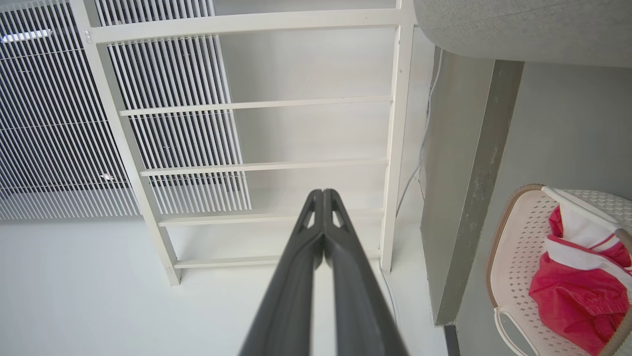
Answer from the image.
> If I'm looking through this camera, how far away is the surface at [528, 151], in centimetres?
54 centimetres
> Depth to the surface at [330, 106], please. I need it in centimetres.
96 centimetres
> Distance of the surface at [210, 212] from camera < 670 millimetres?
No
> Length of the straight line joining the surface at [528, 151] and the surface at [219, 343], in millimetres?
1150 millimetres
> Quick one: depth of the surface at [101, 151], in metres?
0.95 metres
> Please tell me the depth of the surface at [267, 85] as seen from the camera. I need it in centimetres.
92 centimetres
